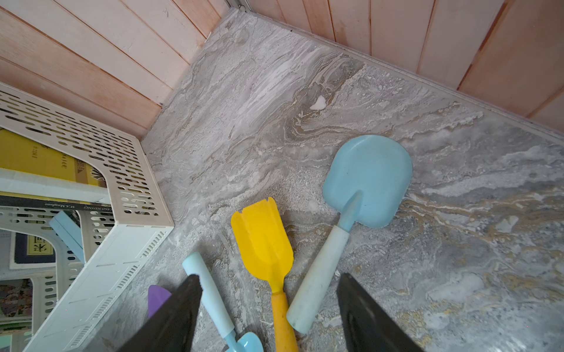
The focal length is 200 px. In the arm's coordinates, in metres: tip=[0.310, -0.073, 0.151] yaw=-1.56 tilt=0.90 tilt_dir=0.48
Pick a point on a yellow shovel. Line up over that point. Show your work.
Yellow shovel: at (265, 248)
Where the gripper would land: (333, 263)
Gap right in the picture: about -0.087 m
Gap up in the picture: about 0.011 m
Picture right, in the arm's axes = (cos(yaw), sin(yaw)) = (cos(-1.56), sin(-1.56)) = (0.011, -1.000)
Picture up, in the arm's axes = (-sin(yaw), cos(yaw)) = (1.000, 0.011)
Move = gap right * picture right + gap up * picture up = -0.087 * (0.011, -1.000) + 0.011 * (1.000, 0.011) = (0.010, 0.087) m
Target = tip + move = (0.310, -0.073) + (0.010, 0.087) = (0.320, 0.014) m
Distance to move = sqrt(0.010^2 + 0.087^2) = 0.088 m
Lined up to begin with (within 0.02 m)? 0.088 >= 0.02, so no
